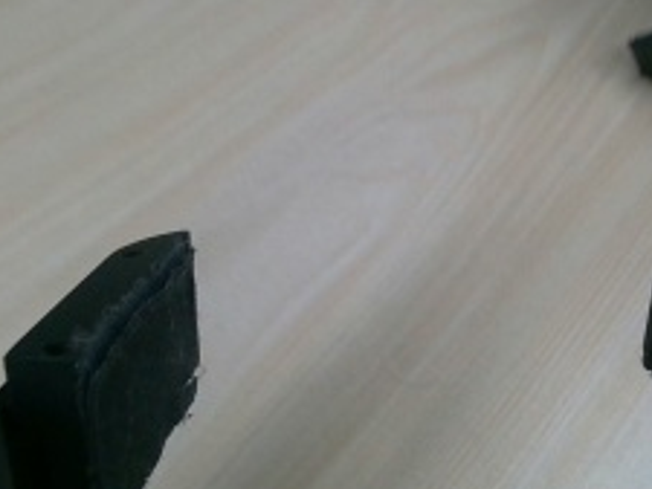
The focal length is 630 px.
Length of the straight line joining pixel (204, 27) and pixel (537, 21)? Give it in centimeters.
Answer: around 14.6 centimetres
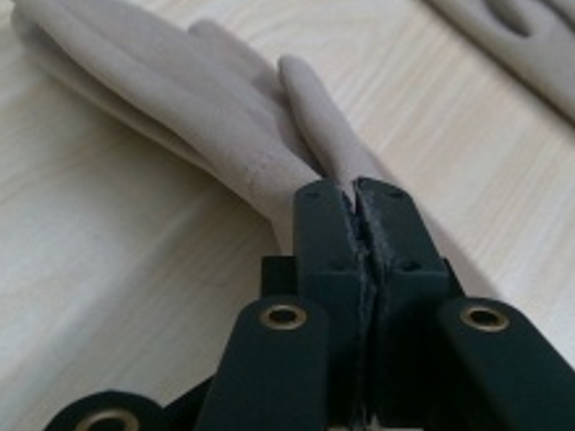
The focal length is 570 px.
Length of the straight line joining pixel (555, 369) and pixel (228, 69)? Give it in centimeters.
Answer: around 13.9 centimetres
